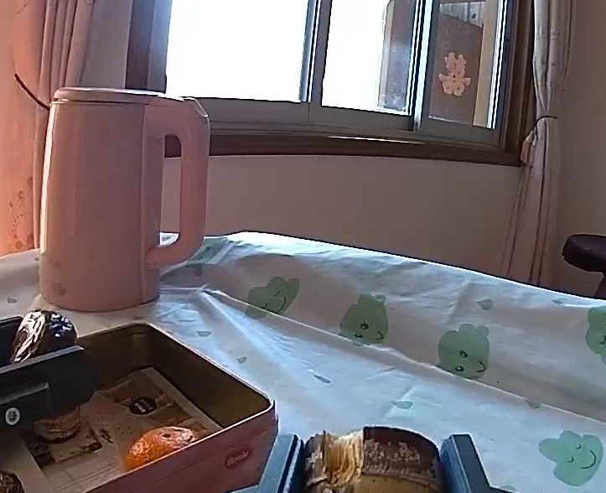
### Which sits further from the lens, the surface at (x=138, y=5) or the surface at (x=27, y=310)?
The surface at (x=138, y=5).

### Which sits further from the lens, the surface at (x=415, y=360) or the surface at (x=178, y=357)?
The surface at (x=415, y=360).

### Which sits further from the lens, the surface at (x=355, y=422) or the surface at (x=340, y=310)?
The surface at (x=340, y=310).

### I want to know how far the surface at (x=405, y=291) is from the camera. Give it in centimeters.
44.6 cm.

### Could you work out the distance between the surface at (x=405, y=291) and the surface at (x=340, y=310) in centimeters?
6.0 cm.

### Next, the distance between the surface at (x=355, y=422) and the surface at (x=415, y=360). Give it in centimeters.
10.9 cm.

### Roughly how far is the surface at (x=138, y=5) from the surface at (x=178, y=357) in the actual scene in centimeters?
108.3 cm.

